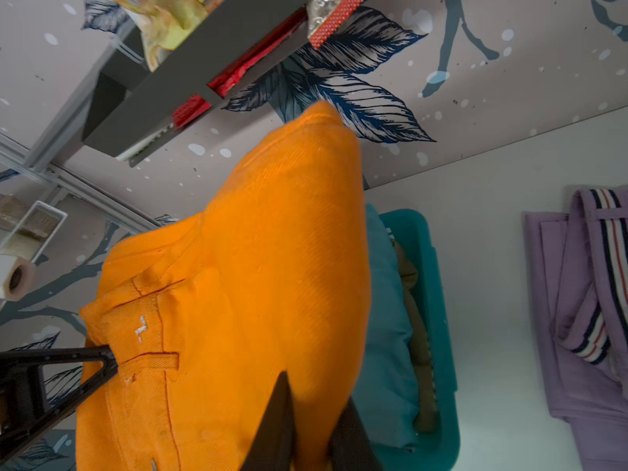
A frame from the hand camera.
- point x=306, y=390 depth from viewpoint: 69 millimeters
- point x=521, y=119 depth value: 436 millimeters
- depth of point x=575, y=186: 366 millimeters
